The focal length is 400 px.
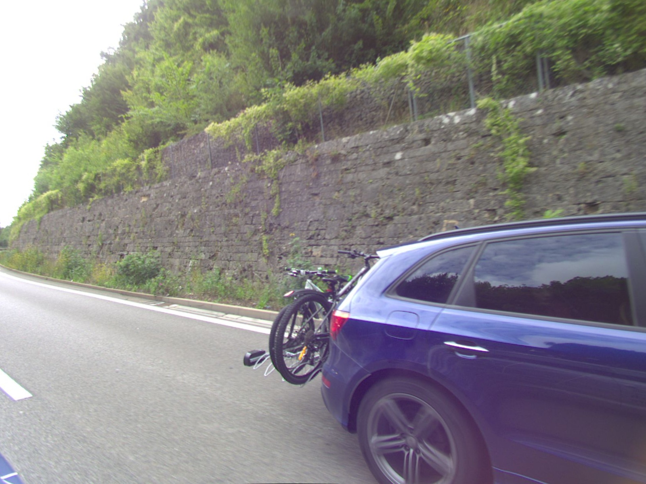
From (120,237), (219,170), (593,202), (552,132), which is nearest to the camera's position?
(593,202)

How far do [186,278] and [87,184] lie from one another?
1433 centimetres

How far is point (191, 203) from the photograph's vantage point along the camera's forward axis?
12.9 meters

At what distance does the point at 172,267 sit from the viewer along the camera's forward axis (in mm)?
12738

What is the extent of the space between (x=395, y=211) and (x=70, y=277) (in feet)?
51.1

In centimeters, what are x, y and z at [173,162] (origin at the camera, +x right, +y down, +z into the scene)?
(-627, -322, 1638)

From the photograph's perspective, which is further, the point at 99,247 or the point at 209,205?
the point at 99,247

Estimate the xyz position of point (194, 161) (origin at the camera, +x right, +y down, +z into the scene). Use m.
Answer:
(-4.77, -2.90, 14.53)

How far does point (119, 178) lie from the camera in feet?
62.4

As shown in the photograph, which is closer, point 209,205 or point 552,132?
point 552,132

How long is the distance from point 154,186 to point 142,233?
1865mm

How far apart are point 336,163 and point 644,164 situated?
5433mm

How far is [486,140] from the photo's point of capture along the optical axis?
7.20m

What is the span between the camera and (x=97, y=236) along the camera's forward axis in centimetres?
1802

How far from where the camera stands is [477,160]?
23.7 ft

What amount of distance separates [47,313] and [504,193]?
1010cm

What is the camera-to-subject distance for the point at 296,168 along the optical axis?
33.2 feet

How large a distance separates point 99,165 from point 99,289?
10.2 m

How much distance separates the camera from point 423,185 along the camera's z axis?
7.80 meters

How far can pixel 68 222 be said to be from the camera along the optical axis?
22.1 m

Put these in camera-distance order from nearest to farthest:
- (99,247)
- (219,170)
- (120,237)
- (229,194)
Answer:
(229,194)
(219,170)
(120,237)
(99,247)

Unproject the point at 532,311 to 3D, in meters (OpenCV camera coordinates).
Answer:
(1.73, 0.56, 3.47)

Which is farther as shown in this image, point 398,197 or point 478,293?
point 398,197
